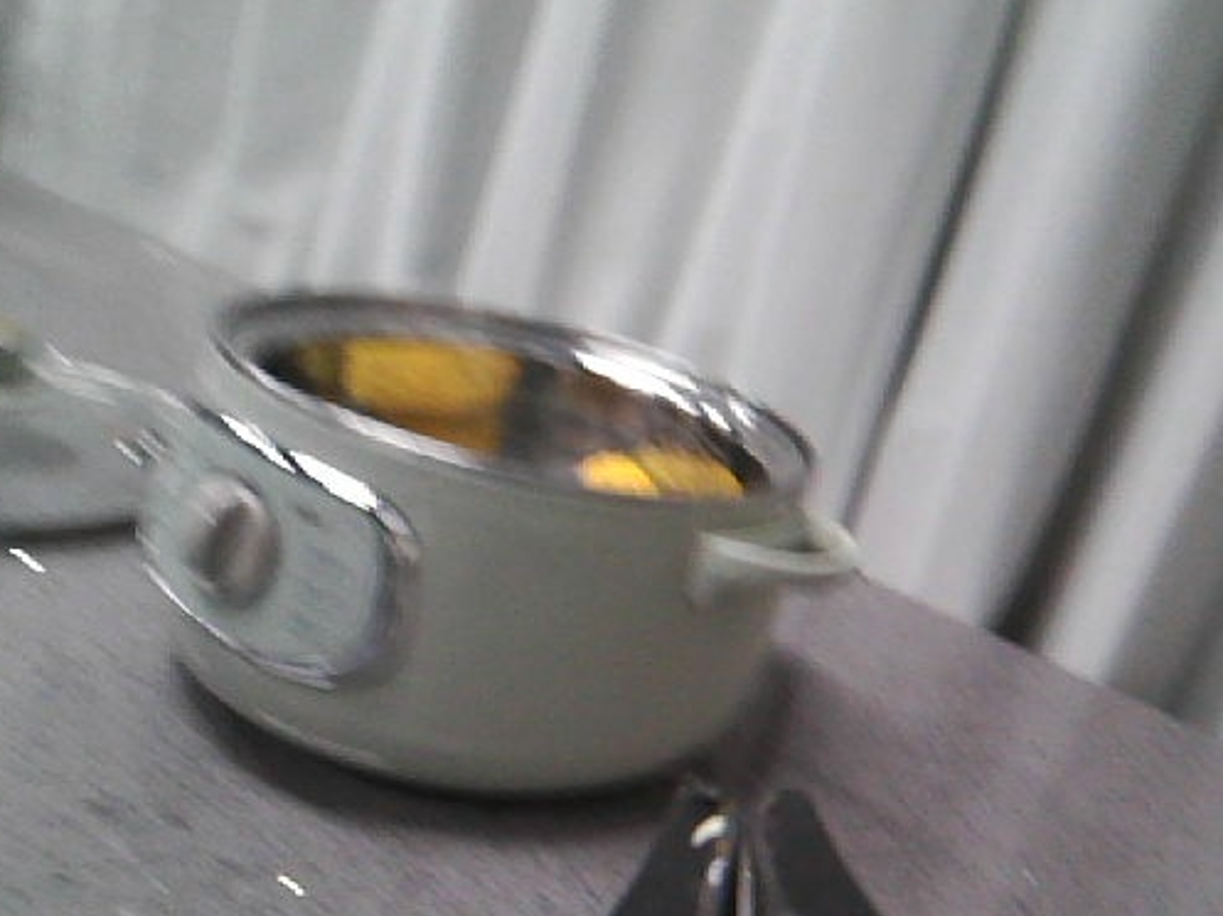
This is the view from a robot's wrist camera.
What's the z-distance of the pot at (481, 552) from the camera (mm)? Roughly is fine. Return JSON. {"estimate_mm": 381}
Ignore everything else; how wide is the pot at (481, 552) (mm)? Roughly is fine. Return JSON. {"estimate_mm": 225}
